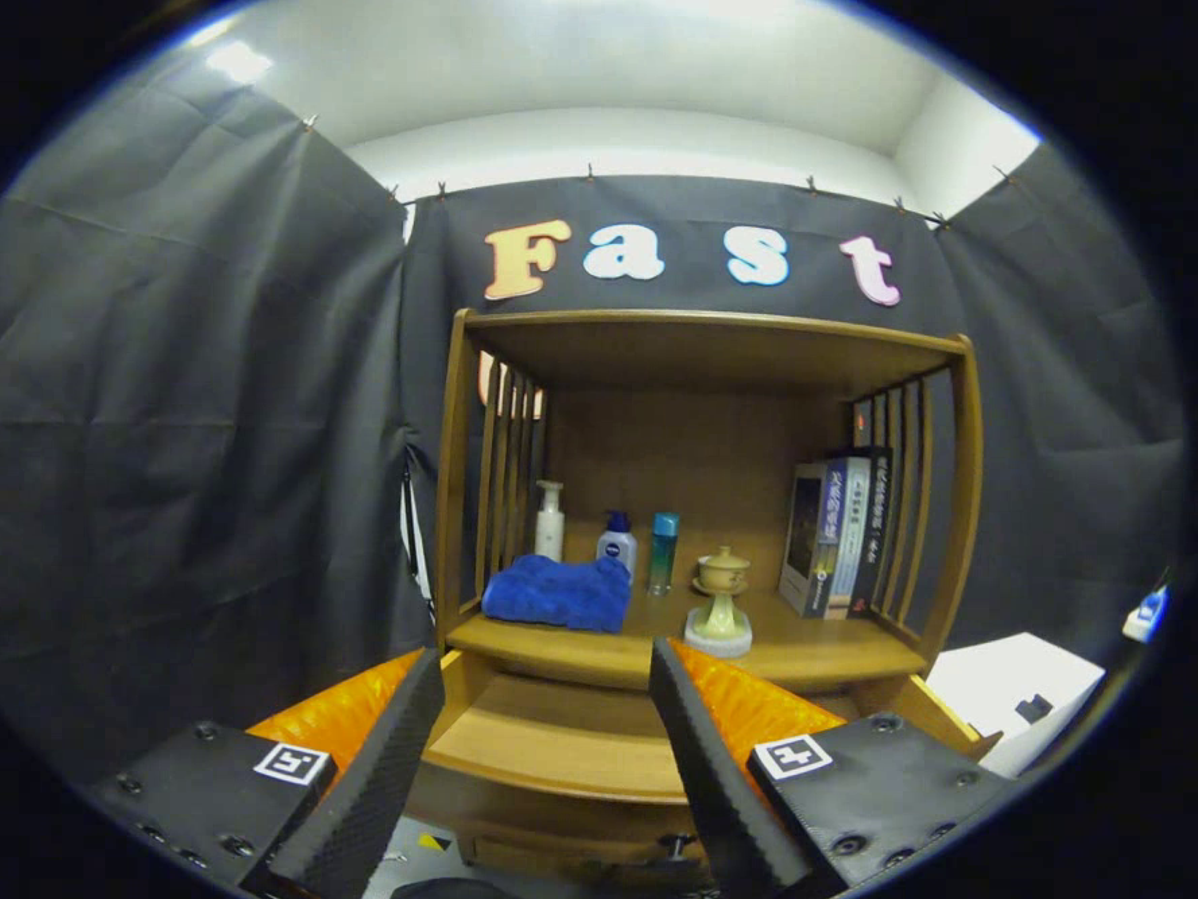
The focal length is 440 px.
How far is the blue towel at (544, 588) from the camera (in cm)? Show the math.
True span ≈ 16.6 cm
Edge pixels: (488, 583), (629, 597)
Span in pixels = √((629 − 488)² + (597 − 583)²) = 142 px
Depth = focal length × true span ÷ span in pixels = 440 × 16.6 ÷ 142 = 51.4 cm
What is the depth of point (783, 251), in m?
1.124
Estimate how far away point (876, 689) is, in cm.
36.5
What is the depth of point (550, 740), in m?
0.389
